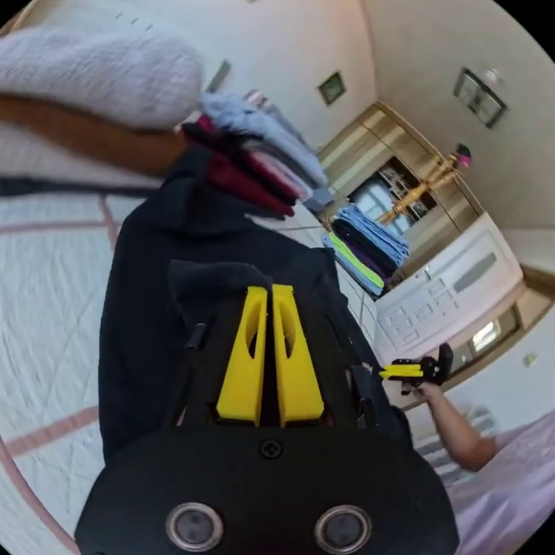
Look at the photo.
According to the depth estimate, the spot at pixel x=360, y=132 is 386 cm from the camera.
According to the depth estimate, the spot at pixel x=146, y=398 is 16 cm from the camera.
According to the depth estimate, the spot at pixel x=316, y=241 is 110 cm from the camera.
